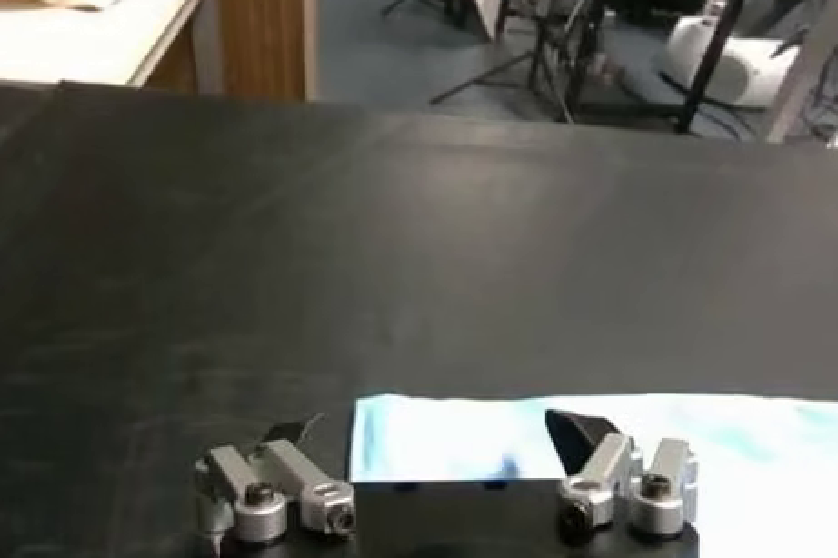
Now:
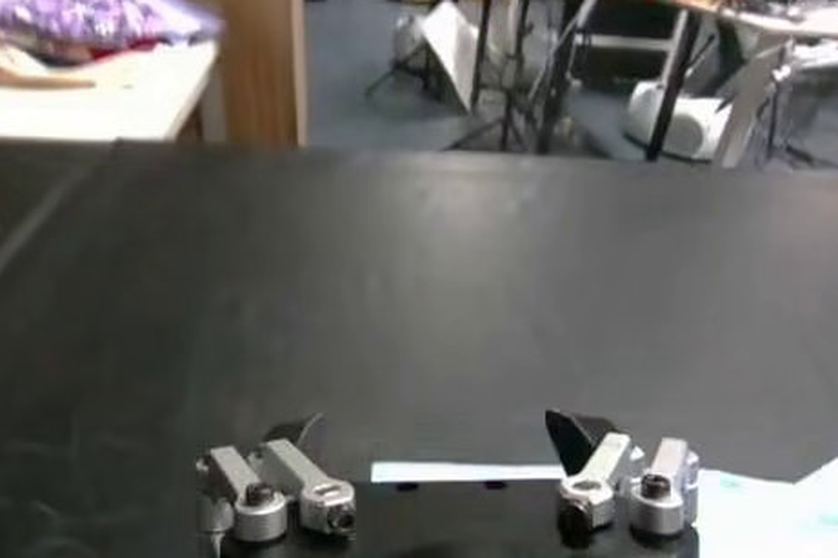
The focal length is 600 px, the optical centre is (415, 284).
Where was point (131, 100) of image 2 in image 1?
[91, 26]
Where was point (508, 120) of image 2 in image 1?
[539, 55]
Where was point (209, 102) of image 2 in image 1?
[202, 25]
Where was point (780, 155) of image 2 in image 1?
[828, 105]
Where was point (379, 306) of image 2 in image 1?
[410, 374]
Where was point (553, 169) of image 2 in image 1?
[635, 148]
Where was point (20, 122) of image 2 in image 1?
out of view
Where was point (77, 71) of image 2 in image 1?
out of view
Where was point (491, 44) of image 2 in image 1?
out of view
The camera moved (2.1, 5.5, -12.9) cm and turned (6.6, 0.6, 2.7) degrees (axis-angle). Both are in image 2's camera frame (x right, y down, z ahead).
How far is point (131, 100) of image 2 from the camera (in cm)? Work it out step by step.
Same point in image 1: (91, 26)
Lens distortion: small
With the camera's turn undone = (91, 26) rotated by (-6.6, -0.6, -2.7) degrees = (86, 118)
Disparity in x = 86 - 131 = -45 px
Pixels from centre = 86 - 415 = -329 px
Depth = (focal length * move right - pixels from centre * move ahead) / disparity = (600 * 2.1 - (-329) * (-12.9)) / (-45) = (1260 - 4244.1) / (-45) = -2984.1 / (-45) = 66.3 cm
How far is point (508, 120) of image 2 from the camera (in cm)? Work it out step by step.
Same point in image 1: (539, 55)
Lens distortion: small
With the camera's turn undone = (539, 55) rotated by (-6.6, -0.6, -2.7) degrees = (519, 126)
Disparity in x = 519 - 508 = 11 px
Pixels from centre = 519 - 415 = 104 px
Depth = (focal length * move right - pixels from centre * move ahead) / disparity = (600 * 2.1 - 104 * (-12.9)) / 11 = (1260 - (-1341.6)) / 11 = 2601.6 / 11 = 236.5 cm
